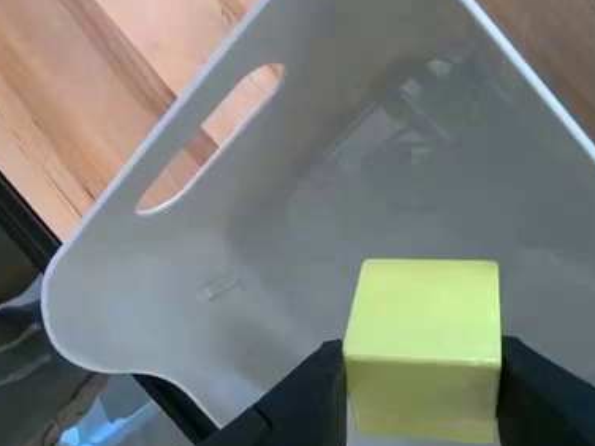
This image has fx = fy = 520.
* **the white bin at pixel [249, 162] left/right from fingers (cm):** 6.0 left
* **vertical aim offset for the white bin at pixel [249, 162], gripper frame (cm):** 2.5 up
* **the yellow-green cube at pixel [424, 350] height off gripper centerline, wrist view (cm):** 0.8 up
